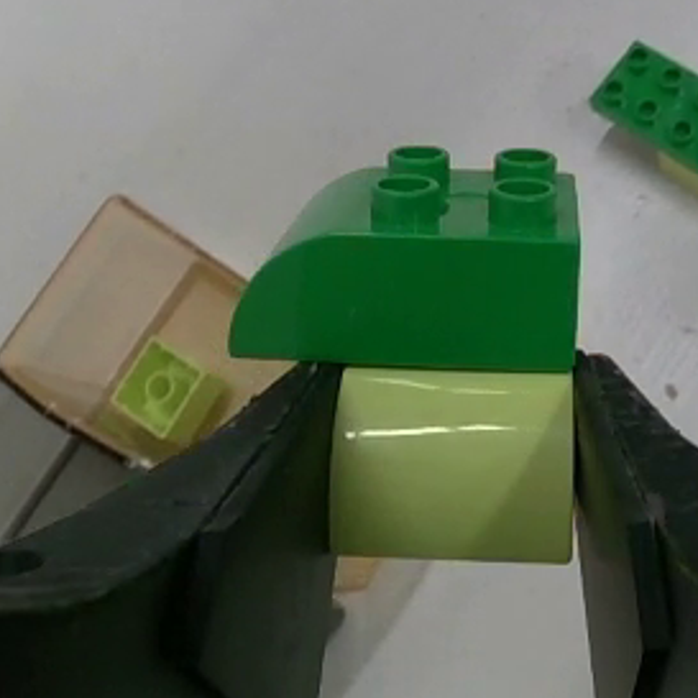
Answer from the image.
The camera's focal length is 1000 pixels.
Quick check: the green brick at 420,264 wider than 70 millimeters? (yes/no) No
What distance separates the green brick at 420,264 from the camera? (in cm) Roughly 13.2 centimeters
